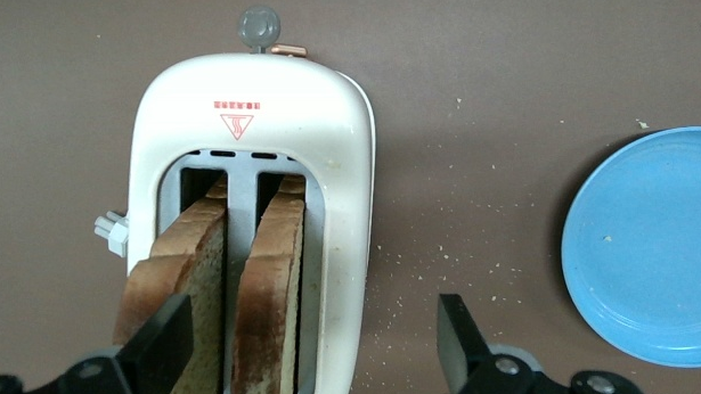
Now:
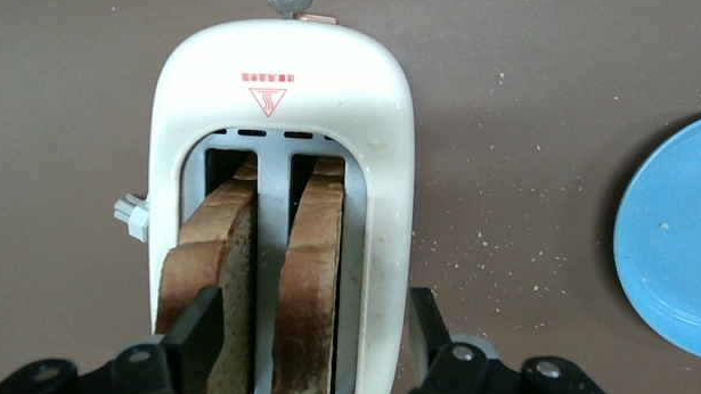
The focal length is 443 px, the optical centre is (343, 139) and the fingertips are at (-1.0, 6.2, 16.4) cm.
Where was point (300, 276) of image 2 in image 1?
[257, 281]
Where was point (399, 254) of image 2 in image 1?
[354, 262]
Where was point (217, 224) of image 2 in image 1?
[186, 240]
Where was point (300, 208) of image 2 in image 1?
[262, 223]
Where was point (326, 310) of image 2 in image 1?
[280, 310]
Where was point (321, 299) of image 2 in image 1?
[275, 301]
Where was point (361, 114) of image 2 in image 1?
[319, 137]
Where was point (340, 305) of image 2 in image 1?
[301, 310]
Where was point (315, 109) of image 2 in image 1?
[278, 133]
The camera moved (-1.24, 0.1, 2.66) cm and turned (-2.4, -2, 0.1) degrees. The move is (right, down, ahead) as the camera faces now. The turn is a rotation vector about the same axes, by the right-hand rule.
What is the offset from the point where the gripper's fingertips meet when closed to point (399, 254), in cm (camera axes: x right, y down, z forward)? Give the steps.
Match in image 1: (354, 262)
Lens distortion: small
Without the rotation = (354, 262) rotated by (2.4, 2, -0.1) degrees = (369, 242)
Parallax in x = 369 − 399 = -30 px
Pixels from centre = 369 − 343 = 26 px
Depth = (focal length × move right − pixels from centre × move ahead) / parallax = (443 × (-1.24) − 26 × 2.66) / (-30) = (-549.32 − 69.16) / (-30) = -618.48 / (-30) = 20.6 cm
Right of the camera = (x − centre x) × depth / focal length = (399 − 343) × 20.6 / 443 = 2.6 cm
Down from the camera = (y − centre y) × depth / focal length = (254 − 139) × 20.6 / 443 = 5.3 cm
From the fingertips = (right, down, depth) − fingertips = (2.6, 5.3, 20.6) − (-1.0, 6.2, 16.4) = (3.6, -0.9, 4.2) cm
Is that point where the fingertips would close? no
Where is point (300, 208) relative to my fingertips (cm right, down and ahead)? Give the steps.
Match in image 1: (262, 223)
Lens distortion: small
Without the rotation = (262, 223) rotated by (2.4, 2, -0.1) degrees = (279, 204)
Parallax in x = 279 − 300 = -21 px
Pixels from centre = 279 − 343 = -64 px
Depth = (focal length × move right − pixels from centre × move ahead) / parallax = (443 × (-1.24) − (-64) × 2.66) / (-21) = (-549.32 − (-170.24)) / (-21) = -379.08 / (-21) = 18.1 cm
Right of the camera = (x − centre x) × depth / focal length = (300 − 343) × 18.1 / 443 = -1.8 cm
Down from the camera = (y − centre y) × depth / focal length = (208 − 139) × 18.1 / 443 = 2.8 cm
From the fingertips = (right, down, depth) − fingertips = (-1.8, 2.8, 18.1) − (-1.0, 6.2, 16.4) = (-0.8, -3.4, 1.7) cm
Is that point where the fingertips would close? no
